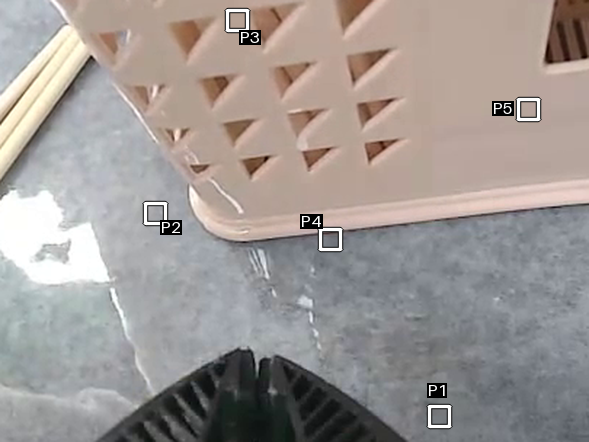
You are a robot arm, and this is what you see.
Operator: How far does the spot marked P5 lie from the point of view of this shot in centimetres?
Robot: 14.8
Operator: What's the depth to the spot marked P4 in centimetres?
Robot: 19.4
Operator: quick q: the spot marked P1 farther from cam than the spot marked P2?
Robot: no
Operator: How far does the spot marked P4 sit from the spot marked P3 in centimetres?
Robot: 8.5
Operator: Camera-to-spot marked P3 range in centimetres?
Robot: 12.3
